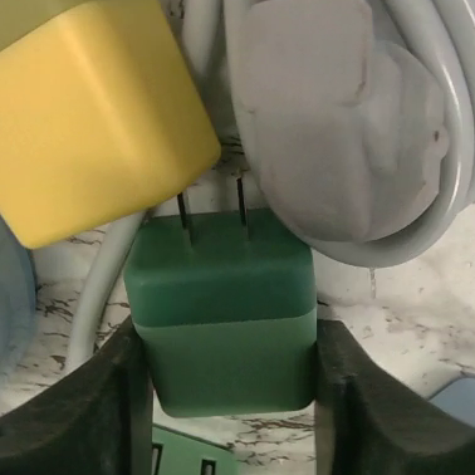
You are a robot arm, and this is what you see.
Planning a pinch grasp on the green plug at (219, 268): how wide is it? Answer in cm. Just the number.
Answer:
4.0
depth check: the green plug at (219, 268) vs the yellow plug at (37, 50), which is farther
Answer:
green plug
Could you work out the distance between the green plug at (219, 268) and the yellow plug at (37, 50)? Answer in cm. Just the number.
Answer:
5.3
